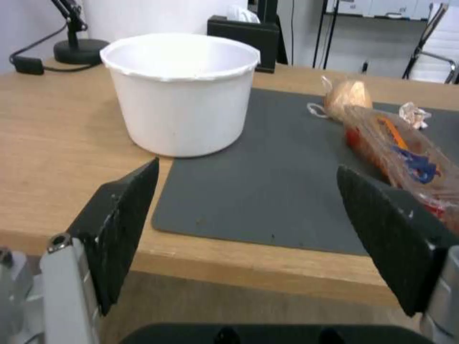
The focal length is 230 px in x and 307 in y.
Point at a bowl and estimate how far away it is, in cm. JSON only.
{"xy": [182, 91], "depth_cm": 26.2}
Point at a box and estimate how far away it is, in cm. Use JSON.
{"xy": [402, 157], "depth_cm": 29.2}
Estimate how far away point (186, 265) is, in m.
0.213
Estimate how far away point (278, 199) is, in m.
0.272
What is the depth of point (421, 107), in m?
0.559
